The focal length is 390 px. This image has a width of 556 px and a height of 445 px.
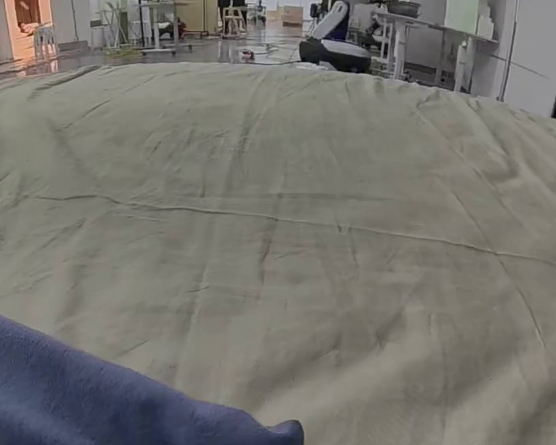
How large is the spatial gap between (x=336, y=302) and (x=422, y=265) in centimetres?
7.4

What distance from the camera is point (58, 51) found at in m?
5.827

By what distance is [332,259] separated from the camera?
22.9 centimetres

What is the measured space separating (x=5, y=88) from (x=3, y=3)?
24.096 ft

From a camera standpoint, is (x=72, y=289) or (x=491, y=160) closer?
(x=72, y=289)

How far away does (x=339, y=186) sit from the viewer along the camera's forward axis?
319 millimetres

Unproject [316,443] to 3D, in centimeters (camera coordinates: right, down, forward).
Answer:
(1.7, 7.9, 12.7)

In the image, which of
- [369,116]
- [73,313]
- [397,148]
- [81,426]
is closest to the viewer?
[81,426]

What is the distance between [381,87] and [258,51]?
4.830 meters

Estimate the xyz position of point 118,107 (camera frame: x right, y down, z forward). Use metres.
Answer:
(-0.216, -0.171, 0.507)

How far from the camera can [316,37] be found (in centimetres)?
377.3

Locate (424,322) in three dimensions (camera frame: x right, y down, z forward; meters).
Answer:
(0.078, 0.048, 0.191)

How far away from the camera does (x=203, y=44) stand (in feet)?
18.513

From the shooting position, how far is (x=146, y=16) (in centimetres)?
537.5

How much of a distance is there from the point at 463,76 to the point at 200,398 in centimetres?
463.2

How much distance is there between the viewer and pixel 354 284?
0.211 m

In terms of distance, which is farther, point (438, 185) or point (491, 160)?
point (491, 160)

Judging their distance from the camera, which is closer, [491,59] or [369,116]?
[369,116]

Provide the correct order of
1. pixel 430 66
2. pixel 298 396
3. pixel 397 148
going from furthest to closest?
pixel 430 66 > pixel 397 148 > pixel 298 396

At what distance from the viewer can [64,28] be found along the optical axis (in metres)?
5.822

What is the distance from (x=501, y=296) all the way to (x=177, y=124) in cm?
36.5

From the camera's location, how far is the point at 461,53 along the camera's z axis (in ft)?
12.367

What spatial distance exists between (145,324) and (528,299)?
0.234 m
